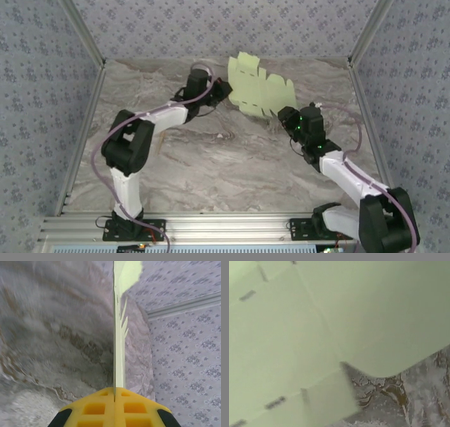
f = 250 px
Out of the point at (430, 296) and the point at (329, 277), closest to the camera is the point at (430, 296).
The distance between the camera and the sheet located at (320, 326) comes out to 0.23m.
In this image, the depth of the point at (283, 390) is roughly 0.21m.
